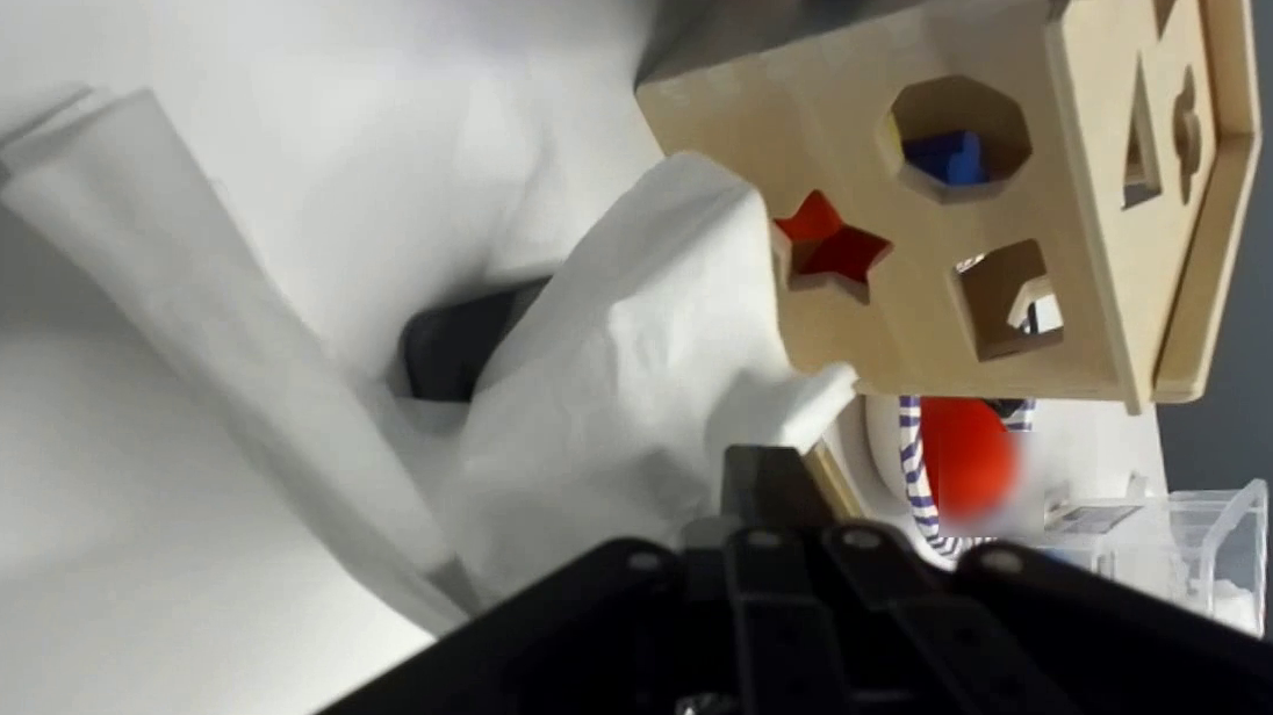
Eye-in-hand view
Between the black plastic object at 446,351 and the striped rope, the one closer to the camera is the black plastic object.
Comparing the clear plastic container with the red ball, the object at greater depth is the clear plastic container.
